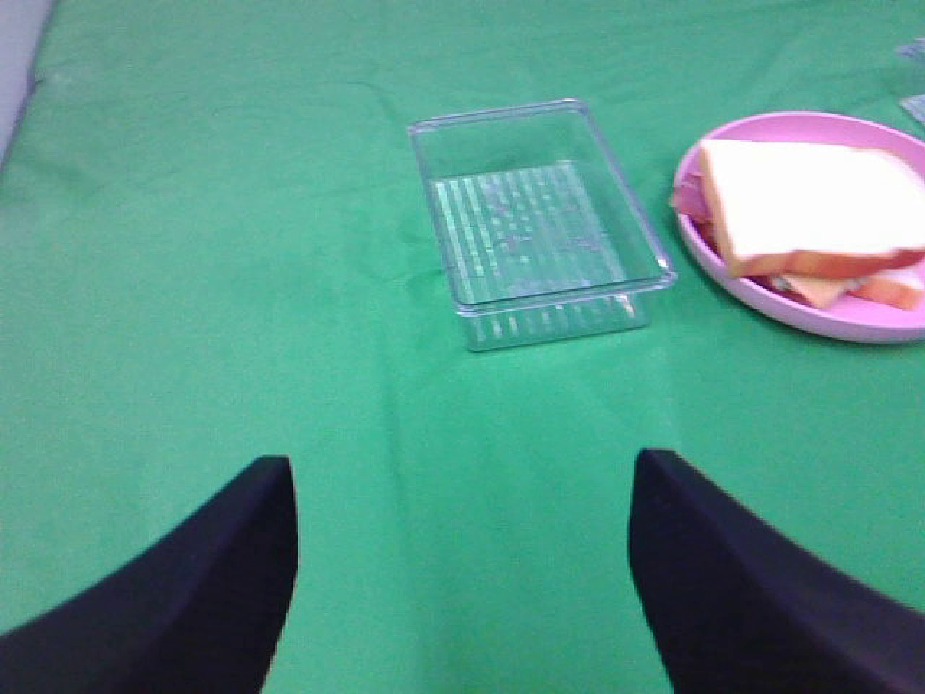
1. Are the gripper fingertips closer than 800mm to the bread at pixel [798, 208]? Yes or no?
Yes
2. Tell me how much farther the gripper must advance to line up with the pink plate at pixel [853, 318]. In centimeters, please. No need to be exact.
About 29cm
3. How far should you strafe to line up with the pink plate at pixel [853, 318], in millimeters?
235mm right
